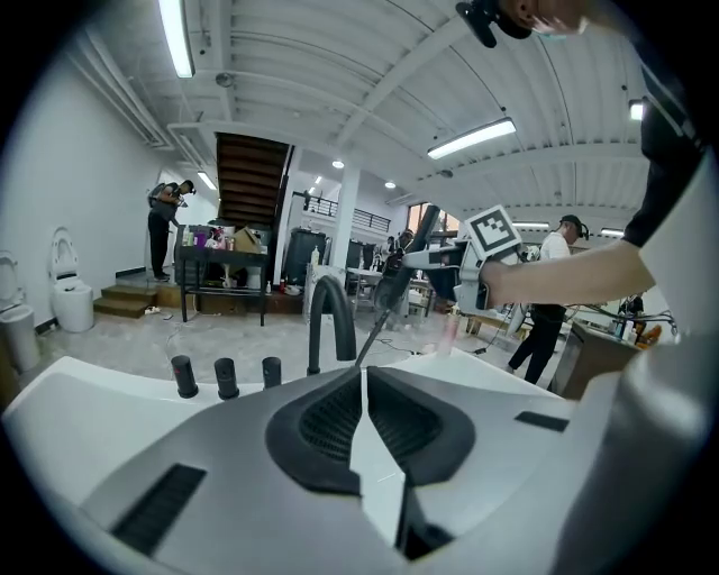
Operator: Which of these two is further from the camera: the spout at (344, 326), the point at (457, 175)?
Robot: the point at (457, 175)
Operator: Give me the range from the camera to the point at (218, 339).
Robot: 4.3 ft
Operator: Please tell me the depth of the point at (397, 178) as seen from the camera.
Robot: 9.4 ft
